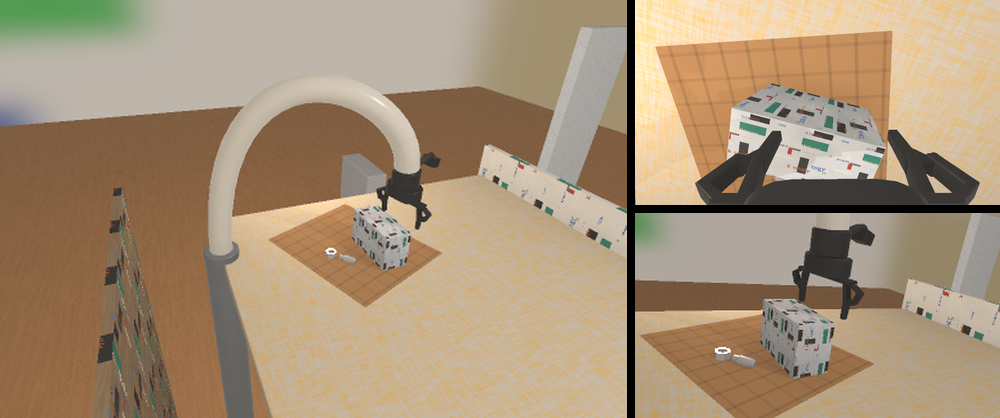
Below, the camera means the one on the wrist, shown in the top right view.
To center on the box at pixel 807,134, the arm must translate left.
